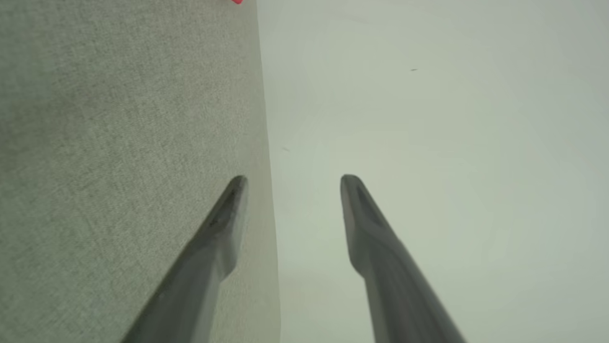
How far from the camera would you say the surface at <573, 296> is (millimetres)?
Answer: 727 millimetres
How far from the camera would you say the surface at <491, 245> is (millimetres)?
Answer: 689 millimetres
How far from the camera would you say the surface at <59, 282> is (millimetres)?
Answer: 119 millimetres
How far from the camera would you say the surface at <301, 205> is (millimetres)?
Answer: 666 millimetres
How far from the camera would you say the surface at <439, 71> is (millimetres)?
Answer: 564 millimetres
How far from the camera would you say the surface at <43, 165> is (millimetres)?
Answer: 110 millimetres
